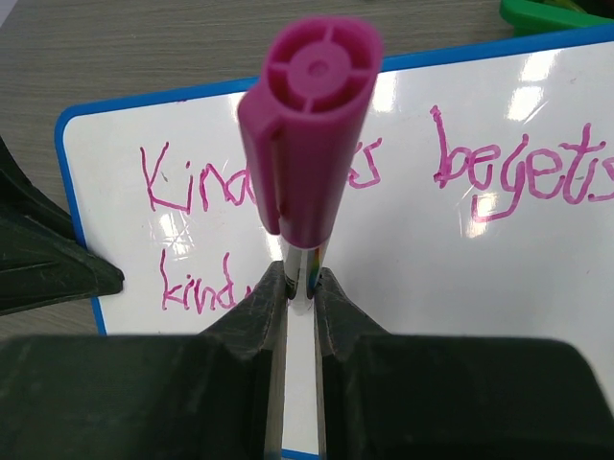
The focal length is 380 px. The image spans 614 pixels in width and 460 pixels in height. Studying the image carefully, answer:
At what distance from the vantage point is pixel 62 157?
0.22m

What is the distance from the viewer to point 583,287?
0.15 meters

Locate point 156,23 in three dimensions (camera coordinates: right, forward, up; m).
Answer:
(-0.183, 0.448, 0.249)

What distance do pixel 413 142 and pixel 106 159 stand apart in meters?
0.16

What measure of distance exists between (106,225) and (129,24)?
1.203 feet

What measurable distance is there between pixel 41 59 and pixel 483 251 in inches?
23.22

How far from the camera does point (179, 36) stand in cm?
42.6

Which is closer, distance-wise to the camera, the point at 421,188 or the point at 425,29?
the point at 421,188

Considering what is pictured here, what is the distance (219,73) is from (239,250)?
0.864 feet

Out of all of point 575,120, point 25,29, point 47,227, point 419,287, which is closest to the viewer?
point 575,120

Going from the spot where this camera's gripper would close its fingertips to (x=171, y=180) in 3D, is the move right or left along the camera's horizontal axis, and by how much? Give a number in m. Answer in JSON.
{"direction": "left", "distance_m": 0.070}

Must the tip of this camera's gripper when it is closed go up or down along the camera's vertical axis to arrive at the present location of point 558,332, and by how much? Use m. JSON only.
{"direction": "down", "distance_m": 0.026}

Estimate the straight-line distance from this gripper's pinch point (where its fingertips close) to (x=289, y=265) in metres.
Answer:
0.05

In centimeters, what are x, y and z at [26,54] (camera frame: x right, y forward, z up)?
(-38.4, 50.7, 23.9)

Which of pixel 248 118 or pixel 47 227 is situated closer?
pixel 248 118

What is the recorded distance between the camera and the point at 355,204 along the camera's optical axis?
0.17 m

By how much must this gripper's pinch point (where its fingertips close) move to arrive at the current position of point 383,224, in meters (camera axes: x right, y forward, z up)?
(0.037, 0.021, 0.020)

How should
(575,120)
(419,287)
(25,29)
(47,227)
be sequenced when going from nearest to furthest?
(575,120) → (419,287) → (47,227) → (25,29)

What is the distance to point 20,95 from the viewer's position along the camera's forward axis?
47.7cm

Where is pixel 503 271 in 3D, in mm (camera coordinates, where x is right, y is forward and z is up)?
(83, 160, -18)

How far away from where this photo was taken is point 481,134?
15.1 cm

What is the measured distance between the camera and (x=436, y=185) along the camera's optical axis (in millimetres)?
161

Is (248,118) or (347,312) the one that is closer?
(248,118)

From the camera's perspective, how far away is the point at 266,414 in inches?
2.57

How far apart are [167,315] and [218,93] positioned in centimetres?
13.1

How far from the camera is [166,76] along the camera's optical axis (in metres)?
0.41

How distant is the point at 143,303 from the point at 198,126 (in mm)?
113
